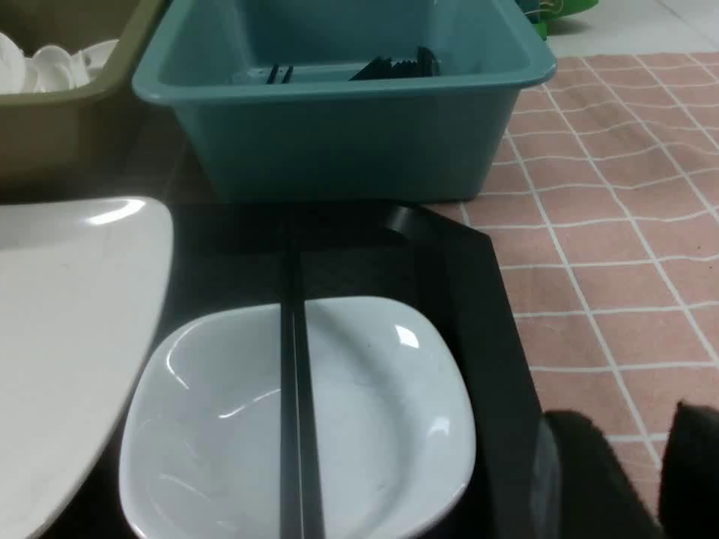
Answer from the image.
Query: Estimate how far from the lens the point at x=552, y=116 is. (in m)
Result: approx. 0.55m
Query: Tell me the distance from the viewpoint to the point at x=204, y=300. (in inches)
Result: approx. 15in
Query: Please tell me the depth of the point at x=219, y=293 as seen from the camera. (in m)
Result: approx. 0.38m
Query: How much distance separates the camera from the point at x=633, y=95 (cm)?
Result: approx. 57cm
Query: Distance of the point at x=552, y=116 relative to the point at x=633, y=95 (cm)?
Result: approx. 8cm
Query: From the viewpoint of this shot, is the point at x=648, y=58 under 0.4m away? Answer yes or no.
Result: no
